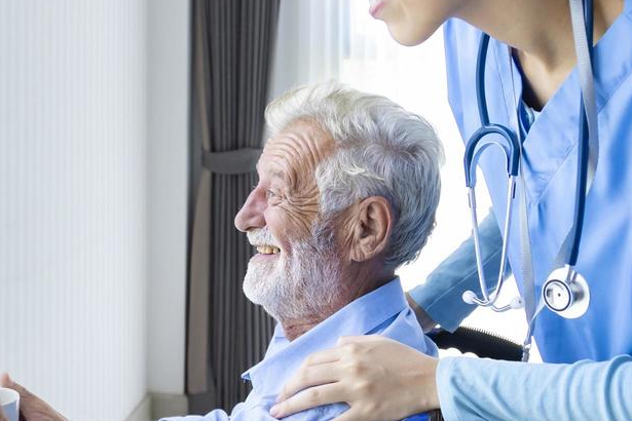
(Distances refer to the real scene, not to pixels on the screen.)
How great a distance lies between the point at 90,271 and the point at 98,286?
109 millimetres

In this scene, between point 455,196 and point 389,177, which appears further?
point 455,196

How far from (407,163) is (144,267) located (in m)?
3.25

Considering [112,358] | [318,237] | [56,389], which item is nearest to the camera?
[318,237]

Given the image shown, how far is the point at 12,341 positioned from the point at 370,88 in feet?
6.51

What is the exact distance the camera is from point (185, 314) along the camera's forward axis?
4.65 meters

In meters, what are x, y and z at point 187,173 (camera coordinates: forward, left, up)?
(4.63, 0.50, 0.15)

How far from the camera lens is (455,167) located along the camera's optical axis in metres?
4.56

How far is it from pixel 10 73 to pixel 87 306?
40.5 inches

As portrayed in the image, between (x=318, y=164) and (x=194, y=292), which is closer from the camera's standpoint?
(x=318, y=164)

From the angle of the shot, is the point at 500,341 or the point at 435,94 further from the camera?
the point at 435,94

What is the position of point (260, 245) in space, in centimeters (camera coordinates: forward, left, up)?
(148, 7, -4)

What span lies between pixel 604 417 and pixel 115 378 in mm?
3199

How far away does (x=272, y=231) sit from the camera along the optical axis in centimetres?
146

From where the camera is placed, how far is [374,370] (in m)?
1.20

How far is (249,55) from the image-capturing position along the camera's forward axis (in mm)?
4519

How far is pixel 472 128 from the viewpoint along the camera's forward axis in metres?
1.62

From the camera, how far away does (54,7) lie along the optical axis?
3.33m

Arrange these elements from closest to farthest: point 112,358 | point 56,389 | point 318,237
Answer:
point 318,237 < point 56,389 < point 112,358

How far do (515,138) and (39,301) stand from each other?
208 cm

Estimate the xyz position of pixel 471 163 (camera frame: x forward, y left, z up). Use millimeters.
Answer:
(1413, -176, 53)

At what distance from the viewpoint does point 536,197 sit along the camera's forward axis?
139 centimetres

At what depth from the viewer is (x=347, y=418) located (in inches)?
46.8
